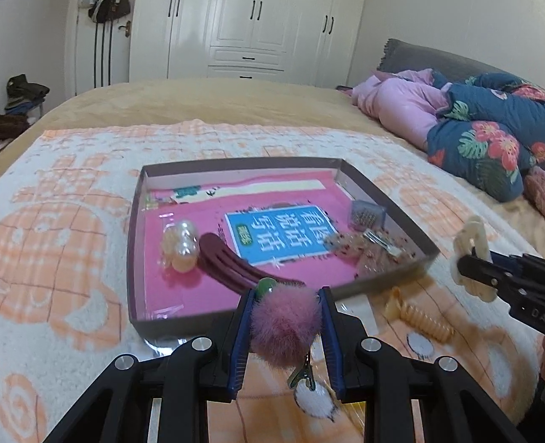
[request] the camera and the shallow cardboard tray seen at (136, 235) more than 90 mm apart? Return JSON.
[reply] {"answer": true}
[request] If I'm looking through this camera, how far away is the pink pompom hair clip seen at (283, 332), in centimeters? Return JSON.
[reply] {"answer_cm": 10}
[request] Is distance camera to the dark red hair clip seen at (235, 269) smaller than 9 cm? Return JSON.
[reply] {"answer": false}
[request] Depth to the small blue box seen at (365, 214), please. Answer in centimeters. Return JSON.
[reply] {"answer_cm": 29}
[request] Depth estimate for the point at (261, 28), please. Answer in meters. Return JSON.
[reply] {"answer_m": 2.06}
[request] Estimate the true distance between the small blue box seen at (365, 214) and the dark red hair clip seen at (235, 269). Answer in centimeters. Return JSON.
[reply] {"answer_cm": 17}
